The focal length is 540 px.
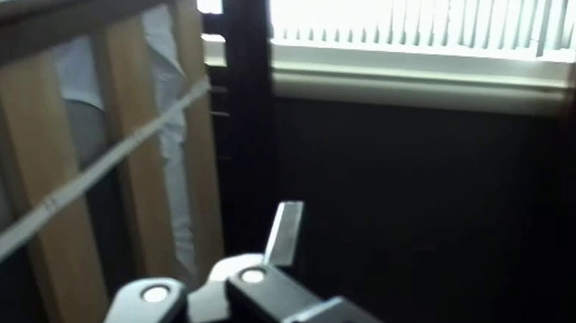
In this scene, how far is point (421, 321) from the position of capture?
1017 millimetres

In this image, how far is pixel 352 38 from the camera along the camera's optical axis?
847 millimetres

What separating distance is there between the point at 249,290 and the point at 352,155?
80.6cm

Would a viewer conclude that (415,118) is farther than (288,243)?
Yes

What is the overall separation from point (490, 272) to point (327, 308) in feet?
3.023

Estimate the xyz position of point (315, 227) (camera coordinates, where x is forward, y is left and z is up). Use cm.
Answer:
(99.6, -5.2, -12.2)

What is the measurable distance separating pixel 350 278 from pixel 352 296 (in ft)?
0.146

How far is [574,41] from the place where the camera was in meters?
0.755

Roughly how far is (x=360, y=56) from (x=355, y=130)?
0.125m

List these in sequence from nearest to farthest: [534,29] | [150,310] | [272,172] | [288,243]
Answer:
[150,310]
[288,243]
[534,29]
[272,172]

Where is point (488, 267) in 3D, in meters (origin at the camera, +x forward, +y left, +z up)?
(0.927, -0.354, -0.188)

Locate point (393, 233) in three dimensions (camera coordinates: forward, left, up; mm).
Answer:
(953, -189, -129)

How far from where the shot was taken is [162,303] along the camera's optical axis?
0.350ft

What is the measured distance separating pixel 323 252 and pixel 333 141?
232 millimetres

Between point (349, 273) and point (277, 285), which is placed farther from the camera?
point (349, 273)

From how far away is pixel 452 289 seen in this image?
96.6 centimetres

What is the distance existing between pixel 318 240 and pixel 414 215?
0.618ft

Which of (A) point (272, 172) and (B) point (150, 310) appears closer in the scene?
(B) point (150, 310)

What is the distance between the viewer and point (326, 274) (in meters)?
1.040

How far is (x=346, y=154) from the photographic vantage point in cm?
91.0

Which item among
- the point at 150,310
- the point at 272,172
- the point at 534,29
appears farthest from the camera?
the point at 272,172

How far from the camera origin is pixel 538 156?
2.697 feet

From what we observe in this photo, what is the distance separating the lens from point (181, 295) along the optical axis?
0.362ft
